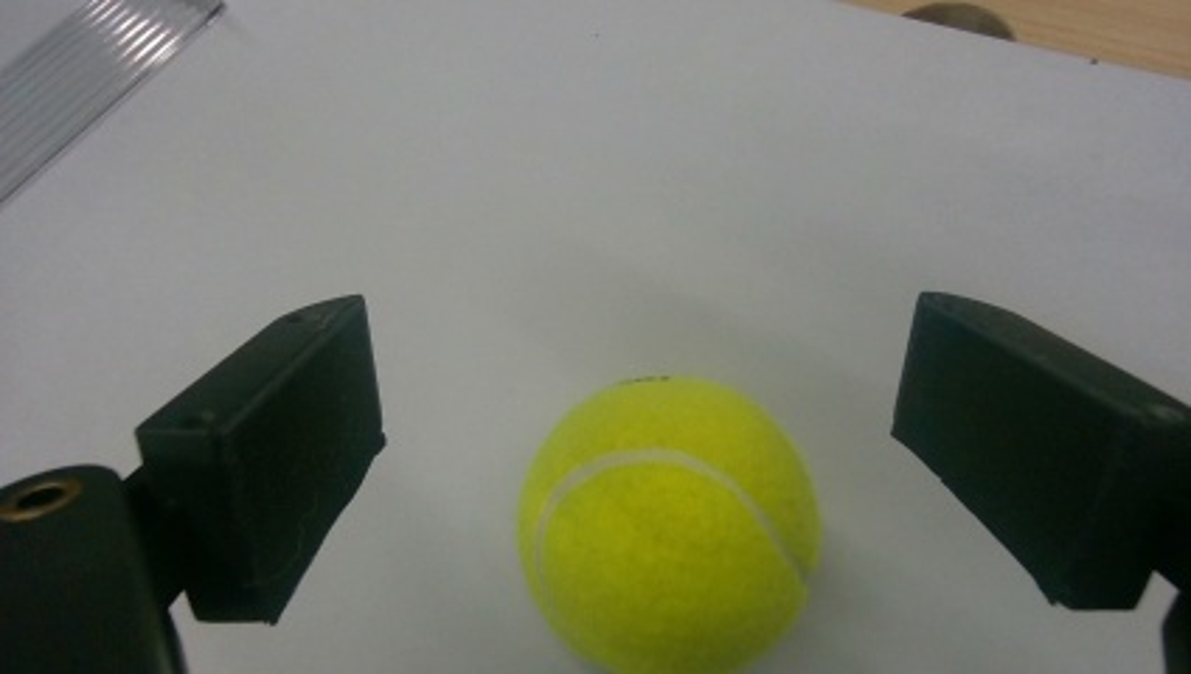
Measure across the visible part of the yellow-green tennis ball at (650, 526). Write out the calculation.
True span ≈ 6.2 cm
Edge pixels: (521, 526), (818, 526)
Span in the image = 818 − 521 = 297 px
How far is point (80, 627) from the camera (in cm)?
4.7
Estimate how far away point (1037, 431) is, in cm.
7.1
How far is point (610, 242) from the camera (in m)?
0.22
